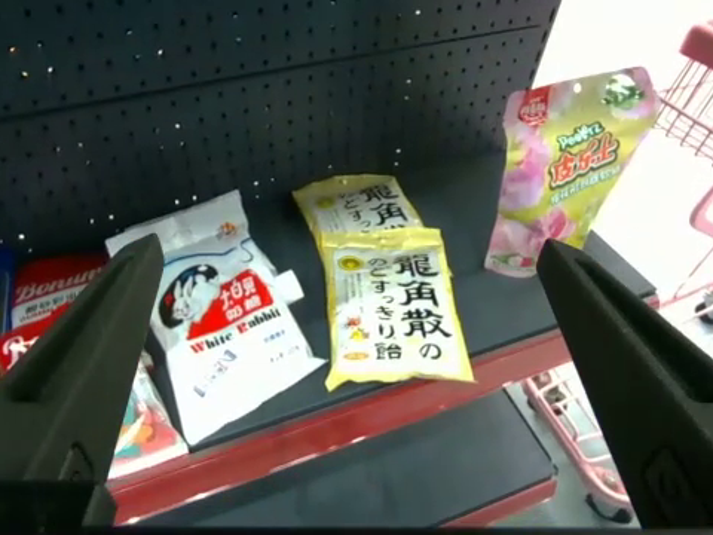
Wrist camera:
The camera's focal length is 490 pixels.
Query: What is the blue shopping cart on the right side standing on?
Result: The shopping cart on the right is pink rather than blue, and it stands on a pale floor.
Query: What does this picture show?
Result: A gripper's two dark fingers reach toward a dark store shelf with a red edge that holds several bags of candy, with pink shopping carts off to the right.
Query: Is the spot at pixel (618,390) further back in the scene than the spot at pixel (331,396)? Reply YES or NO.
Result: NO
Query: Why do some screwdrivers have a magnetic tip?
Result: A magnetic tip holds a steel screw in place so it is less likely to fall while being driven.
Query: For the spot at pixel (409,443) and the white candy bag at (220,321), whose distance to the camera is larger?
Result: The spot at pixel (409,443)
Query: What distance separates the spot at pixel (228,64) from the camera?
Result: 0.467 meters
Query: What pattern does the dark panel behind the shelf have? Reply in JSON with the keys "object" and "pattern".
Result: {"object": "dark back panel", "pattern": "rows of small round holes"}
